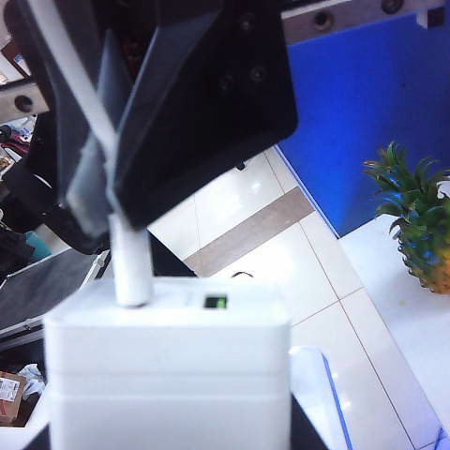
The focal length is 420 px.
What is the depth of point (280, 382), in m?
0.081
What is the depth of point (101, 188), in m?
0.091
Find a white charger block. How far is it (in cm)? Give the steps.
Location: (174, 372)
Endpoints: (47, 364), (288, 364)
Apparent span = 288 − 47 = 241 px
Actual span ≈ 4.5 cm
Depth = focal length × actual span / apparent span = 420 × 4.5 / 241 = 7.8 cm
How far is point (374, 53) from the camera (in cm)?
59.8
